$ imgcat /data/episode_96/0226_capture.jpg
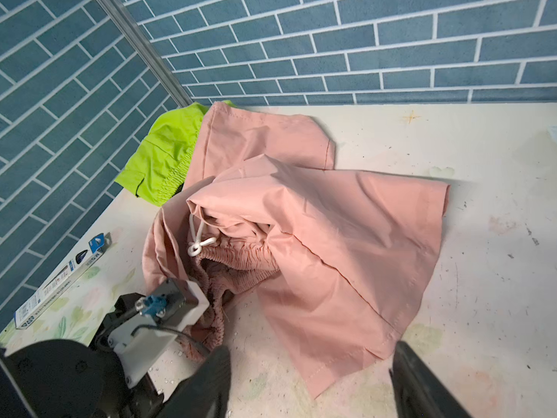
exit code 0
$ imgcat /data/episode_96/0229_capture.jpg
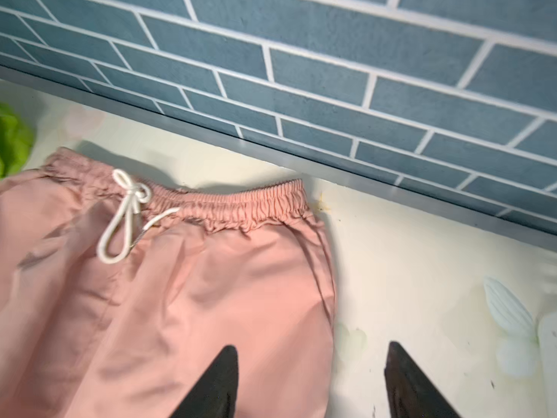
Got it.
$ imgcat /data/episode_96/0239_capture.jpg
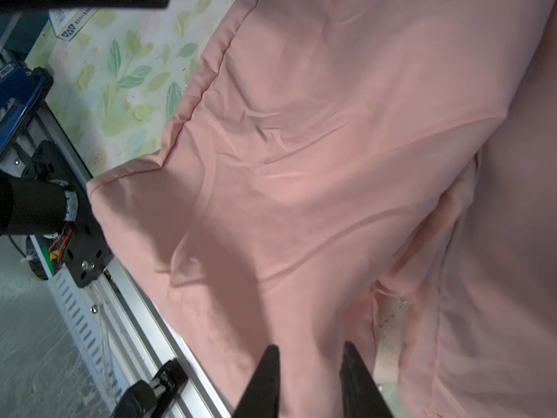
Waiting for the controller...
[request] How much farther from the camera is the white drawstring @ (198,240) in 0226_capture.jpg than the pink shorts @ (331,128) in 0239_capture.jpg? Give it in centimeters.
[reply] 14.4 cm
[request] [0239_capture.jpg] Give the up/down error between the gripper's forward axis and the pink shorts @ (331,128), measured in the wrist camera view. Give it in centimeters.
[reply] up by 5.1 cm
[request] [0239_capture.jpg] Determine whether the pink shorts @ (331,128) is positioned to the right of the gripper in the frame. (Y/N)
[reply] Y
